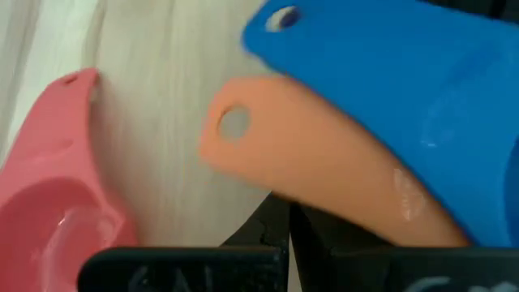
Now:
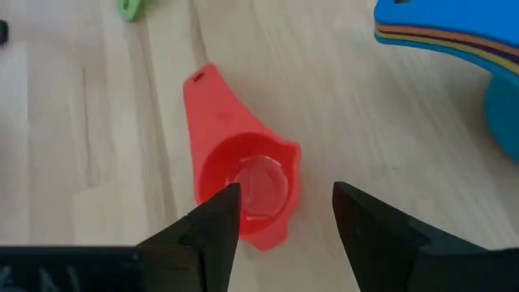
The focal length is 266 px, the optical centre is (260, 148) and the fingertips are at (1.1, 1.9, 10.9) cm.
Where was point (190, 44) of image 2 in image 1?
[84, 38]
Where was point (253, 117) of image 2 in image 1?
[91, 156]
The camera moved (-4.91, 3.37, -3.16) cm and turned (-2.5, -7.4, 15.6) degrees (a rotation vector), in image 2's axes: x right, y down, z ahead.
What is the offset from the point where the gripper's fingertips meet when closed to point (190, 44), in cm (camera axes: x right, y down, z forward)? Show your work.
Same point in image 1: (84, 38)
Lens distortion: small
Without the rotation = (84, 38) rotated by (2.5, 7.4, -15.6) degrees = (105, 78)
Disparity in x = 105 − 190 = -85 px
Pixels from centre = 105 − 260 = -155 px
Depth = (focal length × move right − pixels from centre × move ahead) / disparity = (266 × (-4.91) − (-155) × (-3.16)) / (-85) = (-1306.06 − 489.8) / (-85) = -1795.86 / (-85) = 21.1 cm
Right of the camera = (x − centre x) × depth / focal length = (190 − 260) × 21.1 / 266 = -5.6 cm
Down from the camera = (y − centre y) × depth / focal length = (44 − 148) × 21.1 / 266 = -8.2 cm
From the fingertips = (right, down, depth) − fingertips = (-5.6, -8.2, 21.1) − (1.1, 1.9, 10.9) = (-6.7, -10.1, 10.2) cm
Between the fingers? no
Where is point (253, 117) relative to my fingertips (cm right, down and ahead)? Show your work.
Same point in image 1: (91, 156)
Lens distortion: small
Without the rotation = (91, 156) rotated by (2.5, 7.4, -15.6) degrees = (142, 182)
Disparity in x = 142 − 253 = -111 px
Pixels from centre = 142 − 260 = -118 px
Depth = (focal length × move right − pixels from centre × move ahead) / disparity = (266 × (-4.91) − (-118) × (-3.16)) / (-111) = (-1306.06 − 372.88) / (-111) = -1678.94 / (-111) = 15.1 cm
Right of the camera = (x − centre x) × depth / focal length = (253 − 260) × 15.1 / 266 = -0.4 cm
Down from the camera = (y − centre y) × depth / focal length = (117 − 148) × 15.1 / 266 = -1.8 cm
From the fingertips = (right, down, depth) − fingertips = (-0.4, -1.8, 15.1) − (1.1, 1.9, 10.9) = (-1.5, -3.7, 4.2) cm
Between the fingers? no
